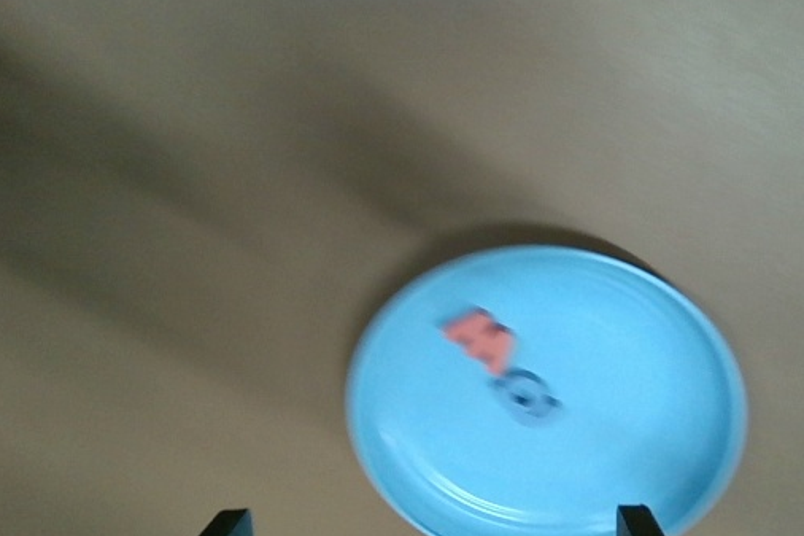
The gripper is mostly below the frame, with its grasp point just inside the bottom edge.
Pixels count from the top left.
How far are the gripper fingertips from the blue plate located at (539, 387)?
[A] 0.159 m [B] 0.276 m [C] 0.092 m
A
